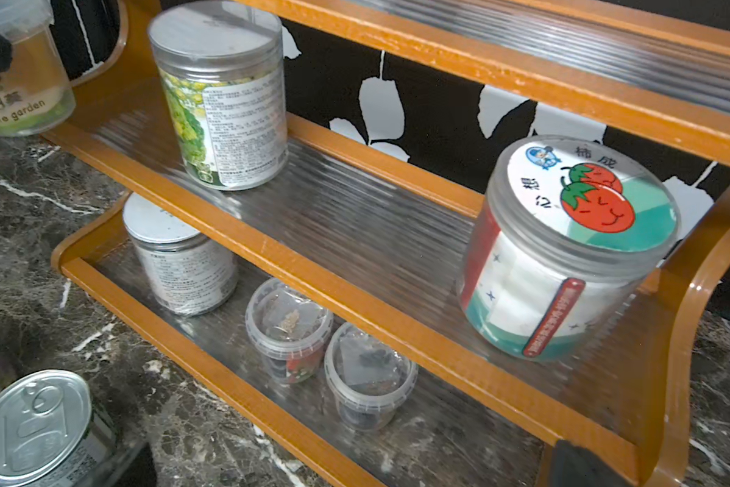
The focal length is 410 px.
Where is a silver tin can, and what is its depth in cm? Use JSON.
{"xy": [40, 435], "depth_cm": 28.1}
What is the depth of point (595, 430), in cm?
20.4
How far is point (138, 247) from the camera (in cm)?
34.0
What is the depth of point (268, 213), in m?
0.298
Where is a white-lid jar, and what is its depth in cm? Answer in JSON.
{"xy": [190, 267], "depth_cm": 35.3}
